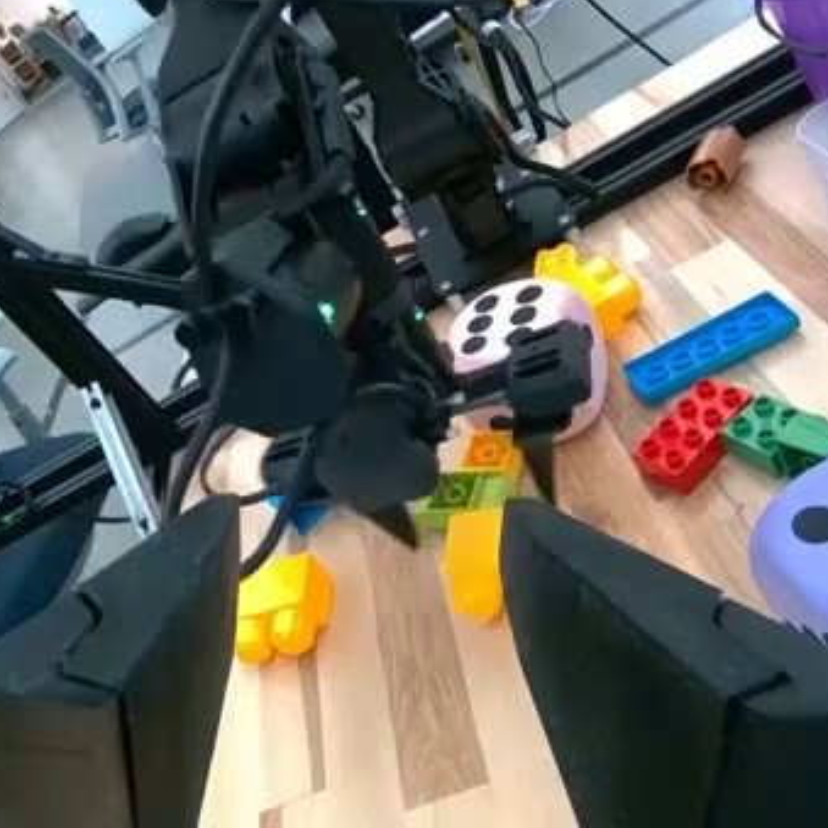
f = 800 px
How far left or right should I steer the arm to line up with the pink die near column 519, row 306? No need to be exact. right: 12 cm
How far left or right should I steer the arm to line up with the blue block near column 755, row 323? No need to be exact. right: 25 cm
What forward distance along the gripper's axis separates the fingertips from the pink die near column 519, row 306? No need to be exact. around 39 cm
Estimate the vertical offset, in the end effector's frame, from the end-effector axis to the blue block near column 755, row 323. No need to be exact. down: 7 cm
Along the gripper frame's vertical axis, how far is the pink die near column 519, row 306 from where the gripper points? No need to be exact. down: 7 cm
